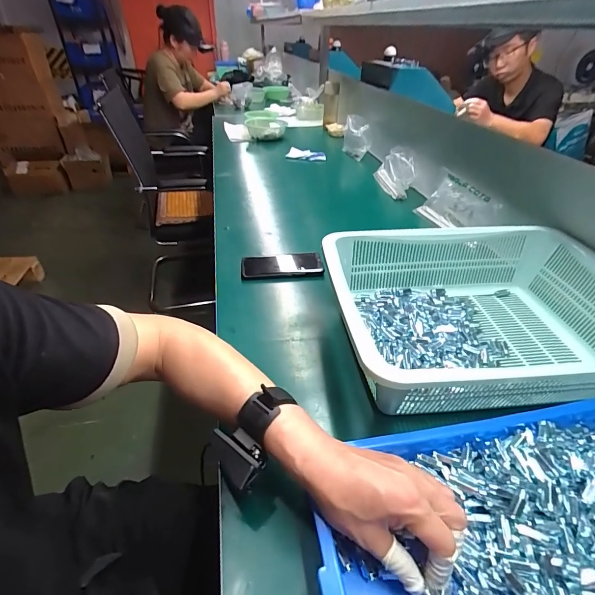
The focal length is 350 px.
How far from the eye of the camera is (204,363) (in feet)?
1.206

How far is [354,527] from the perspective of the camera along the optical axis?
283mm

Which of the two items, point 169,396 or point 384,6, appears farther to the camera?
point 169,396

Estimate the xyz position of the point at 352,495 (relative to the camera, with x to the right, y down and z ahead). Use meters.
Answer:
(0.045, 0.162, 0.284)

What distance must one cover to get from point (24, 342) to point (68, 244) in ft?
7.068

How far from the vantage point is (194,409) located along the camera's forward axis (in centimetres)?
124.5

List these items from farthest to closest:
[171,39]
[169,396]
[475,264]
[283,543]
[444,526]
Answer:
[171,39] → [169,396] → [475,264] → [283,543] → [444,526]

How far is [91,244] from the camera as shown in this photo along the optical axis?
205.5cm

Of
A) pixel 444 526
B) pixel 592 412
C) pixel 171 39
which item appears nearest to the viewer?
pixel 444 526

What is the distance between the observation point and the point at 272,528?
34.7 centimetres

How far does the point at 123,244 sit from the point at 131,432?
122.6 cm

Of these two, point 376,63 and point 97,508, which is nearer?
point 97,508

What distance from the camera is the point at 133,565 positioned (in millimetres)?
402

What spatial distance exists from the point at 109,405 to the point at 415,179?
1.282 meters

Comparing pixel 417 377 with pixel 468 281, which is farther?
pixel 468 281

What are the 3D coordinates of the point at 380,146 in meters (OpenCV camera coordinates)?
(0.333, -0.608, 1.395)

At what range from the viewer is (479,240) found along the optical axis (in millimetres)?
610

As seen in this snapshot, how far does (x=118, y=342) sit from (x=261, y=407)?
0.153m

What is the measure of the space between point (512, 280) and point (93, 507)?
0.772 m

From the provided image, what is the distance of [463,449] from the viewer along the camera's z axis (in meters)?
0.388

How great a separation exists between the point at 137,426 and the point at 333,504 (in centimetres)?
115.4

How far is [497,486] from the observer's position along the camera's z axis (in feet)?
1.152

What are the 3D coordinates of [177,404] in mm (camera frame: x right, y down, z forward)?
(-435, 387, 1254)
